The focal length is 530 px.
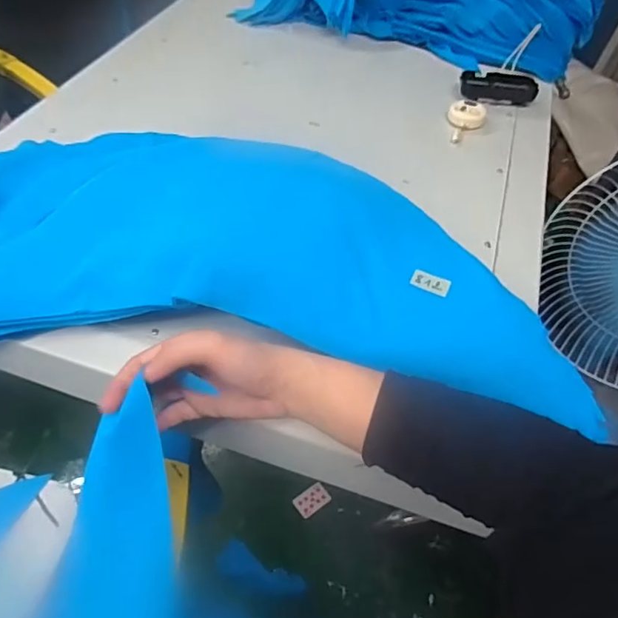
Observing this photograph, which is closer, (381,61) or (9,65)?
(381,61)

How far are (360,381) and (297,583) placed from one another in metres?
0.972

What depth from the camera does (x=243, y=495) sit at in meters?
1.398

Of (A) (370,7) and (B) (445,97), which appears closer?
(B) (445,97)

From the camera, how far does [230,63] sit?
34.43 inches

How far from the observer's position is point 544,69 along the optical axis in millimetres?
900

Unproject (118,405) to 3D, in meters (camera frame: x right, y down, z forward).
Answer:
(-0.137, 0.070, 0.380)

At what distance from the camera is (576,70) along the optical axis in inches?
88.95

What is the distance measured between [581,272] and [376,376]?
0.502 metres

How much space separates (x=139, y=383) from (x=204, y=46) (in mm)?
726

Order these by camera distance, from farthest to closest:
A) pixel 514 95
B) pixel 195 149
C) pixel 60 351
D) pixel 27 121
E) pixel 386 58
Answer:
pixel 386 58, pixel 514 95, pixel 27 121, pixel 195 149, pixel 60 351

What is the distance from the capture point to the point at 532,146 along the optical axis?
74.5cm

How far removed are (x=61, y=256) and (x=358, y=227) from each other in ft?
0.892

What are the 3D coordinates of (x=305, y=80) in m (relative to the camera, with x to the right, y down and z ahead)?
(-0.006, -0.357, 0.847)

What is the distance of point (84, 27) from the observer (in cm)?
145.4

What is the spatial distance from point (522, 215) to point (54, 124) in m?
0.609

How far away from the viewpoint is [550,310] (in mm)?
809

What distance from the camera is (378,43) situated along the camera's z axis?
3.062 feet

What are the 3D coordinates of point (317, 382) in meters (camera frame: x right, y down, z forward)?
(0.006, 0.055, 0.392)

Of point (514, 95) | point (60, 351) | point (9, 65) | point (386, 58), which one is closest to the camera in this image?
point (60, 351)

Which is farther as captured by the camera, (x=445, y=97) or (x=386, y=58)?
(x=386, y=58)

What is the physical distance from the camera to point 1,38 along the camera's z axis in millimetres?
1426

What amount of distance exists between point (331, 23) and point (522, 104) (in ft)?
1.150
